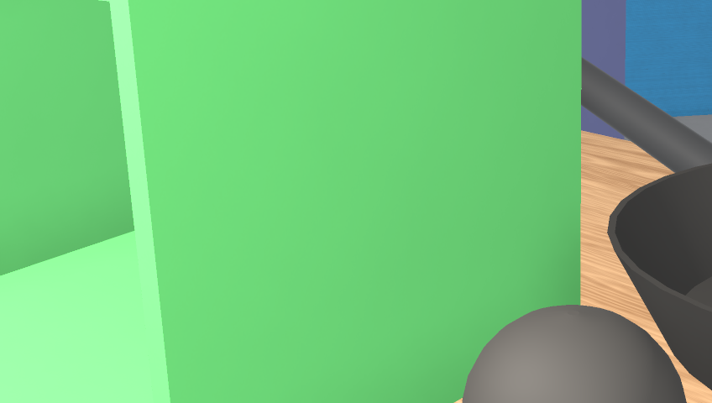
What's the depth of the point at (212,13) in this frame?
Roughly 34.3 cm
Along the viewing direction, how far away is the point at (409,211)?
Roughly 42.1 cm
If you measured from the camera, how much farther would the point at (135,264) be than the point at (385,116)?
Roughly 19.1 cm
